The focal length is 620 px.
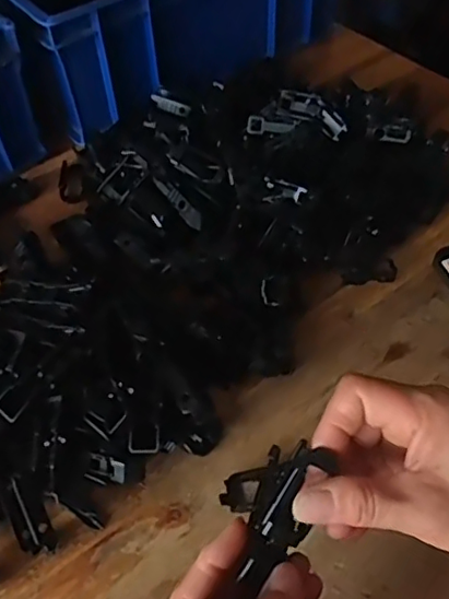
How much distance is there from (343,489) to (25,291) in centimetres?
27.6

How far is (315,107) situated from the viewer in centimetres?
50.2

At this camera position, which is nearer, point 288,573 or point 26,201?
point 288,573

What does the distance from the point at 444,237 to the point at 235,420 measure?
24.1 centimetres

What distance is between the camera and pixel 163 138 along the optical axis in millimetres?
543

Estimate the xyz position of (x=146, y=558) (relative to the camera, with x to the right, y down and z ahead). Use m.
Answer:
(-0.046, 0.152, 0.361)

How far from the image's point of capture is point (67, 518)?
0.376 meters

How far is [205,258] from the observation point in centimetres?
46.0

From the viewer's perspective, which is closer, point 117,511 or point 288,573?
point 288,573

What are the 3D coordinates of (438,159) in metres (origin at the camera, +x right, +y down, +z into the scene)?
(0.179, -0.116, 0.523)

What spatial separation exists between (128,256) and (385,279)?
0.201 meters

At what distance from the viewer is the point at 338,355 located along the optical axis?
448 millimetres

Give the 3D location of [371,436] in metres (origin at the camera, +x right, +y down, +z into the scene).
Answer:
(0.068, 0.064, 0.284)

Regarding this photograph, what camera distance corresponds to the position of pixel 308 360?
17.38 inches

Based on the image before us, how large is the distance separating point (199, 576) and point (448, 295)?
0.296 meters

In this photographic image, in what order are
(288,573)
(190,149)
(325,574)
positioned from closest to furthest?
1. (288,573)
2. (325,574)
3. (190,149)

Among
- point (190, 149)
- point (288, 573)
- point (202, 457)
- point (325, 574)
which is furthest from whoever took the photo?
point (190, 149)

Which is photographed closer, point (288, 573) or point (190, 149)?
point (288, 573)

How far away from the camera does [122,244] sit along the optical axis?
493 mm

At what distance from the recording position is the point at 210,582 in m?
0.269

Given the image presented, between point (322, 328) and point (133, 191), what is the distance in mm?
189

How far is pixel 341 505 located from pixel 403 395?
5.5 centimetres

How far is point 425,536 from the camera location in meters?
0.261
